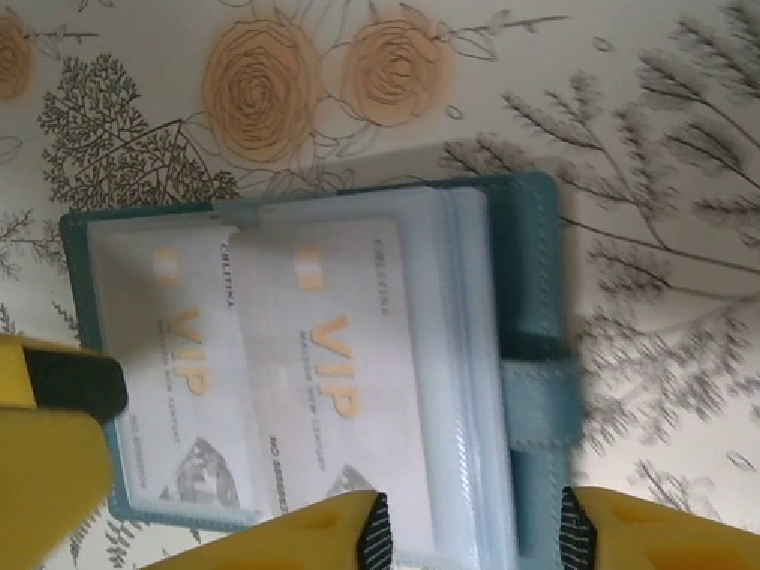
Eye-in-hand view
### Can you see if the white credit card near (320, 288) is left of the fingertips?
Yes

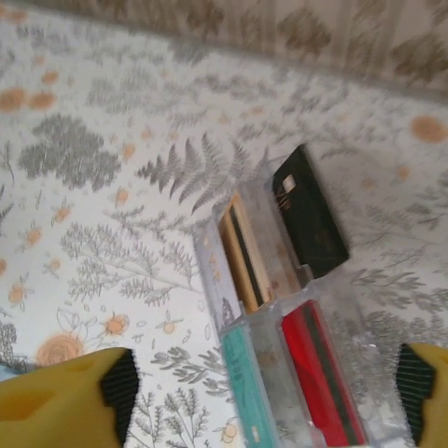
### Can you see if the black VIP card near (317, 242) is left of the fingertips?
No

